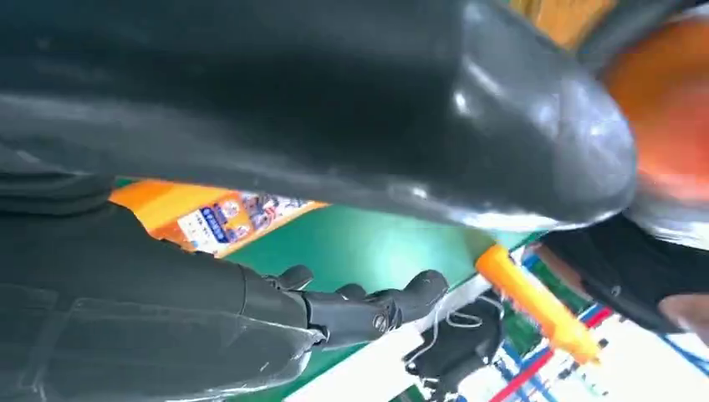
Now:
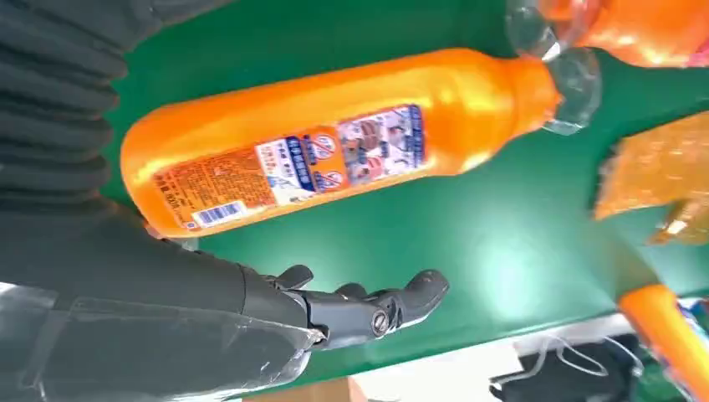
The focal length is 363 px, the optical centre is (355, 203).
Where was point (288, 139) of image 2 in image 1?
[202, 209]
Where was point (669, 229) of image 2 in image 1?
hidden
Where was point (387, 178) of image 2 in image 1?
[281, 219]
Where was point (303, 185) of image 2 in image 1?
[219, 240]
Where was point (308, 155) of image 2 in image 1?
[219, 217]
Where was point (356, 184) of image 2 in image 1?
[259, 230]
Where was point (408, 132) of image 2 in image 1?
hidden
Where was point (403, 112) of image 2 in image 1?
hidden
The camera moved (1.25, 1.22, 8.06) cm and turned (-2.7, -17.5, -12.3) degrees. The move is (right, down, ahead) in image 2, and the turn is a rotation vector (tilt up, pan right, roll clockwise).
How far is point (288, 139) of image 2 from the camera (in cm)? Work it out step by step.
Match in image 1: (202, 209)
Lens distortion: small
With the camera's turn undone = (202, 209) rotated by (2.7, 17.5, 12.3) degrees = (324, 173)
Disparity in x = 324 - 288 = 36 px
Pixels from centre = 324 - 355 = -31 px
Depth = (focal length * move right - pixels from centre * move ahead) / disparity = (363 * 1.25 - (-31) * 8.06) / 36 = (453.75 - (-249.86)) / 36 = 703.61 / 36 = 19.5 cm
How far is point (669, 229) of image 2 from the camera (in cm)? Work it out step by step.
Match in image 1: hidden, so can't triangulate
Estimated depth: about 46.0 cm
